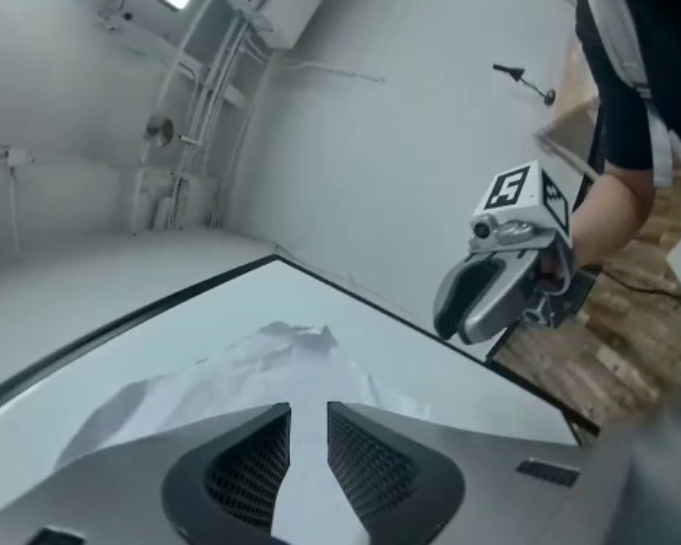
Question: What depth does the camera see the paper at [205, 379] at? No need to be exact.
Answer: 16 centimetres

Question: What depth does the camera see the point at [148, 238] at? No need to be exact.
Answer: 117 centimetres

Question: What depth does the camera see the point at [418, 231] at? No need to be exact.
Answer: 180 centimetres

